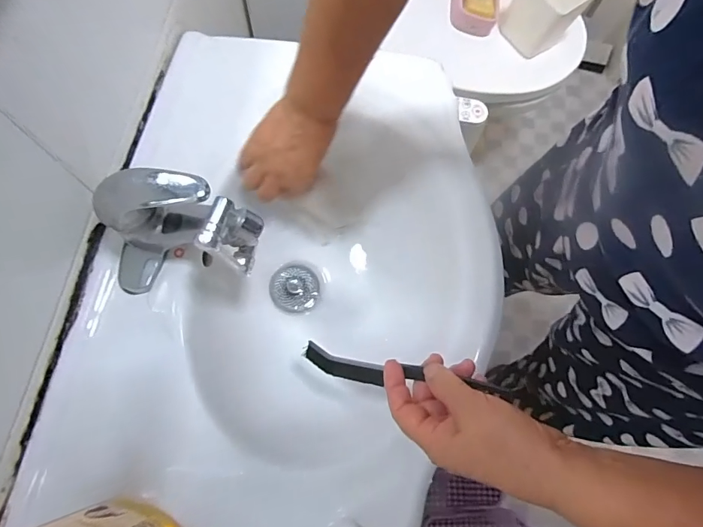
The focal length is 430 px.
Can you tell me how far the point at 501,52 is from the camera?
0.876 metres

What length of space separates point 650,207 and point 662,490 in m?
0.163

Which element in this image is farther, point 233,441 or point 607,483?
point 233,441

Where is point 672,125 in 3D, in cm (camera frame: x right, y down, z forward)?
(14.8, -6.4, 19.8)

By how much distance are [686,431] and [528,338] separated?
70.5cm

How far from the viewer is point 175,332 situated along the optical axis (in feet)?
1.486

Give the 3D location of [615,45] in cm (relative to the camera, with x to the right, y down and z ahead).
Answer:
(84.9, -70.2, 137.9)

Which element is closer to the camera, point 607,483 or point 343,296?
point 607,483

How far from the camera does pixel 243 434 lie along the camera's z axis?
0.427 metres

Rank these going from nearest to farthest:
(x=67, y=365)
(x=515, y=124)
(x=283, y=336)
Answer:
(x=67, y=365)
(x=283, y=336)
(x=515, y=124)

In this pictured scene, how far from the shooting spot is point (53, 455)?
38.4 cm

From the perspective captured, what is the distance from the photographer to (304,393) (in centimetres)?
46.8

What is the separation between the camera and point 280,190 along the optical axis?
18.71 inches

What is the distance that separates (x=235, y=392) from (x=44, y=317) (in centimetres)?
19.7

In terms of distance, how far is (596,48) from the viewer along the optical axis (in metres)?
1.402

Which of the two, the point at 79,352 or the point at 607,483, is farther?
the point at 79,352

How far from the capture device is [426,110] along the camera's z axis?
0.518m

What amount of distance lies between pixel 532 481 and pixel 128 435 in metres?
0.354

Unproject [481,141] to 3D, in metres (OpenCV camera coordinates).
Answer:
(0.397, -0.374, 1.315)

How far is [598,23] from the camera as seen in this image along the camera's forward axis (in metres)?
1.386

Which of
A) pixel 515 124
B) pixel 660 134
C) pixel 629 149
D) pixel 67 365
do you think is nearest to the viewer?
pixel 660 134

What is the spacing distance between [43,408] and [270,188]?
0.986ft

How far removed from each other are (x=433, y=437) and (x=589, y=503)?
0.100 meters
